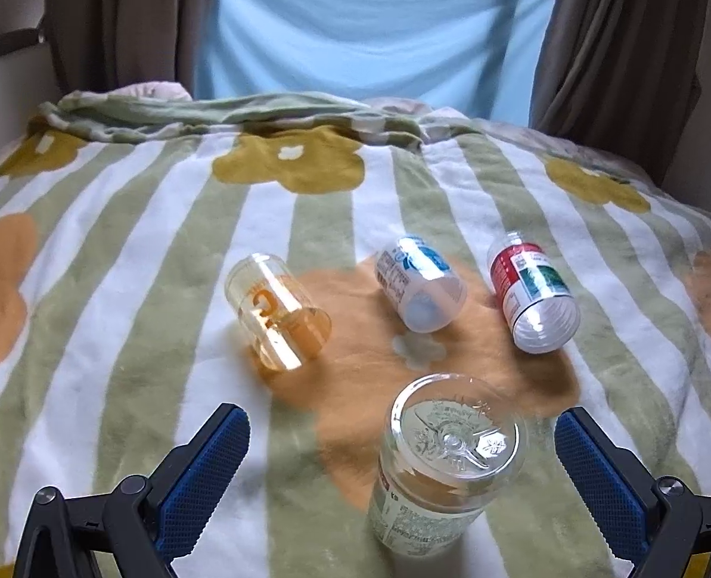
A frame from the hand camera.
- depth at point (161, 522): 6.0 centimeters.
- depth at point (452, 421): 13.5 centimeters.
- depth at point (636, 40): 68.7 centimeters.
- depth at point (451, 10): 86.1 centimeters.
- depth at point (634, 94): 82.1 centimeters.
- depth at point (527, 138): 82.2 centimeters.
